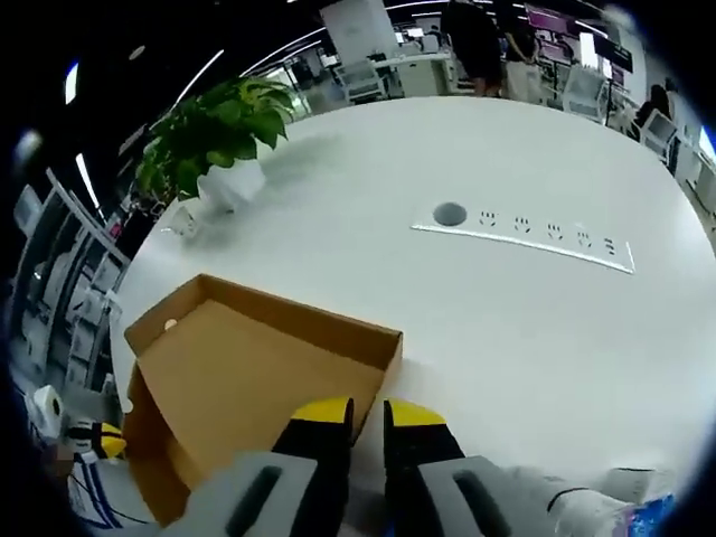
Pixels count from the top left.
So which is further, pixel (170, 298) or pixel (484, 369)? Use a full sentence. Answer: From the camera's viewpoint, the farther of pixel (170, 298) and pixel (484, 369) is pixel (170, 298).
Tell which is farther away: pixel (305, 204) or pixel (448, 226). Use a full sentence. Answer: Measured from the camera, the farther of pixel (305, 204) and pixel (448, 226) is pixel (305, 204).
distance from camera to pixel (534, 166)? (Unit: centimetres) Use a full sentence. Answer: Pixel (534, 166) appears at a camera distance of 26.7 cm.
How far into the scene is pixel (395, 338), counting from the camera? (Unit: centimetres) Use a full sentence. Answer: The distance between the camera and pixel (395, 338) comes out to 15.7 cm.
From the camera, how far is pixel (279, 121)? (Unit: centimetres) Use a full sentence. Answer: From where the picture was taken, pixel (279, 121) is about 33.5 cm away.
